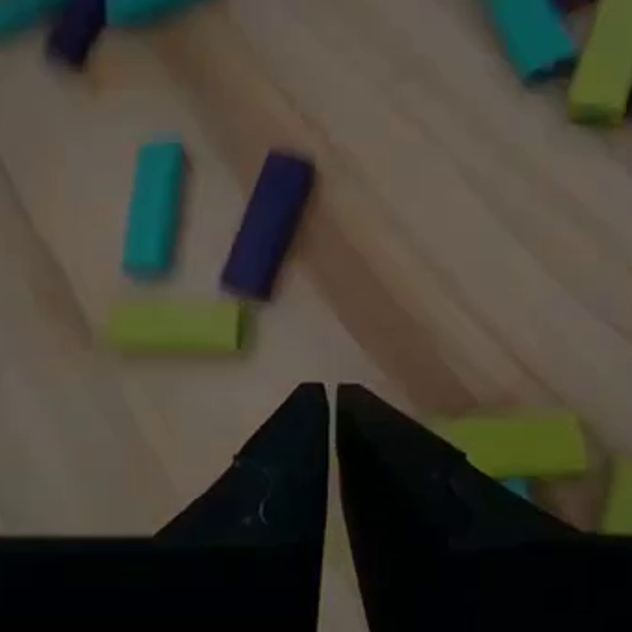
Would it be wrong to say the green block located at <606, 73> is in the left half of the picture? yes
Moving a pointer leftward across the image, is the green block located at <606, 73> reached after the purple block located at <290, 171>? no
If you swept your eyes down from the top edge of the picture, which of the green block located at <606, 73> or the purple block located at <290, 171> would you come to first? the green block
